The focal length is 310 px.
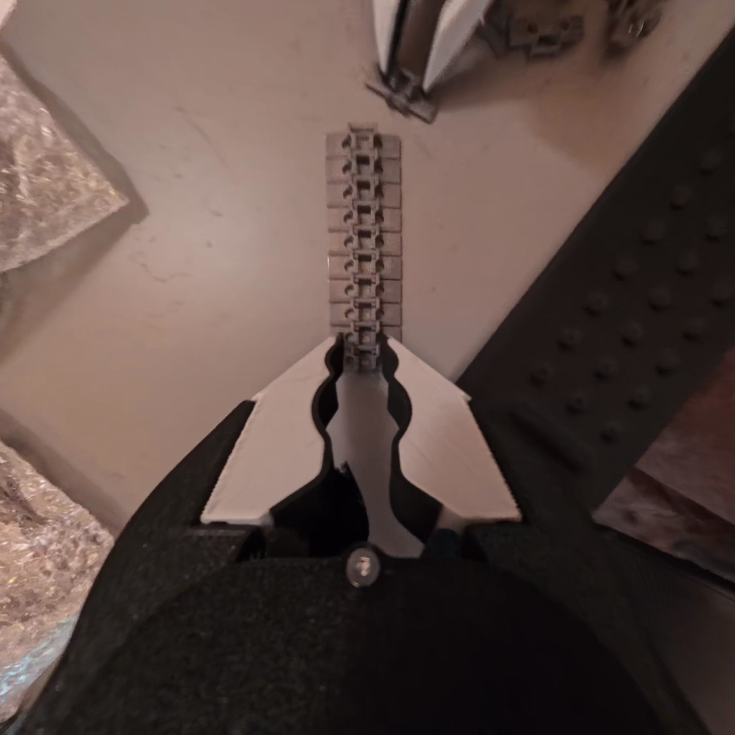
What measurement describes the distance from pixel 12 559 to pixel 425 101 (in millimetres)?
298

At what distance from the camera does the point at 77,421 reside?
0.161 metres

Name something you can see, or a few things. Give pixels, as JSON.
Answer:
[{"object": "grey plastic chain strip", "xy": [364, 234]}]

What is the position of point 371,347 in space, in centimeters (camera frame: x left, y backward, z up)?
(-0.2, -16.2, 1.1)

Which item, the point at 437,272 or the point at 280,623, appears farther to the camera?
the point at 437,272

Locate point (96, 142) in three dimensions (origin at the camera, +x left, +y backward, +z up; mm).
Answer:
(134, -152, 111)

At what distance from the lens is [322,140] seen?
0.158 metres

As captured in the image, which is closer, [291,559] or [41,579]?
[291,559]

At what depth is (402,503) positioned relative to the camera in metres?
0.076

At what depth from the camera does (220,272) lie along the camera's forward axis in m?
0.161

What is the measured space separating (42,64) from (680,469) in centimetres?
38.1

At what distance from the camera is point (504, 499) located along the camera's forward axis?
0.218ft

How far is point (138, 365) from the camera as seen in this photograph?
0.161 m

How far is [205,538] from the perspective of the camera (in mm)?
59

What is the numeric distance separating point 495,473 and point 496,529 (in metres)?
0.014

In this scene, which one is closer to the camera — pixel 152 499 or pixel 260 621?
pixel 260 621

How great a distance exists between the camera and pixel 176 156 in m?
0.155

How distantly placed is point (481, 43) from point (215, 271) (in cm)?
18.1
